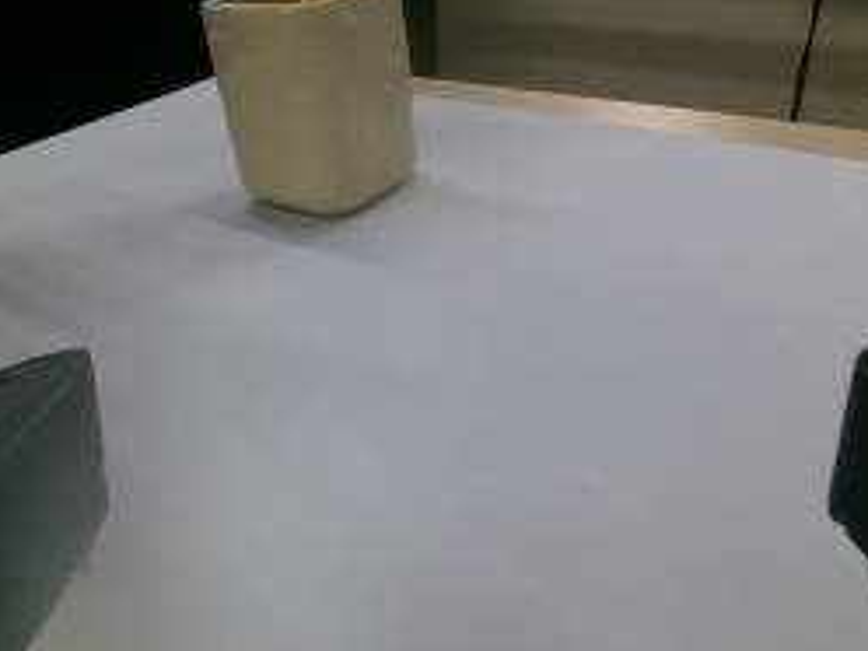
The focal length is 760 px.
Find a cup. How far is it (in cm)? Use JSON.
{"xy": [309, 54], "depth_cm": 35.4}
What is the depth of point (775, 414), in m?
0.24
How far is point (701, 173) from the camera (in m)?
0.40
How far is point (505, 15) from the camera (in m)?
1.63
